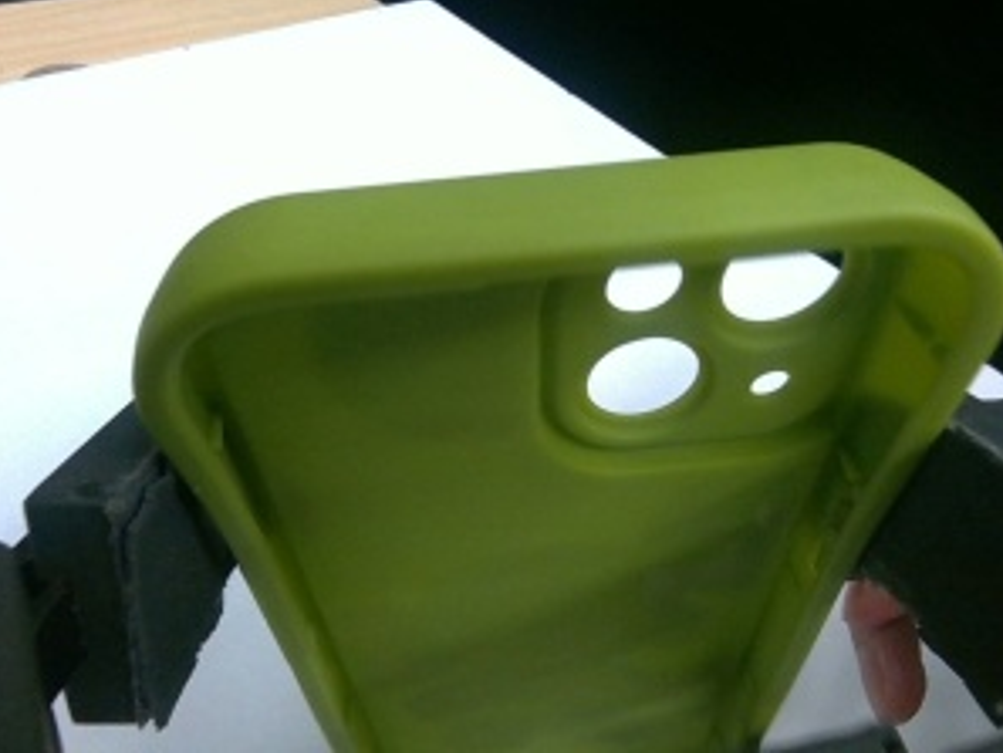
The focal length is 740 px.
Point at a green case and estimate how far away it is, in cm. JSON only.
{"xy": [545, 565], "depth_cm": 9.3}
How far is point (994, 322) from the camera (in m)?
0.066
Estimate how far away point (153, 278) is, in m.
0.267
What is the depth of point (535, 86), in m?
0.459
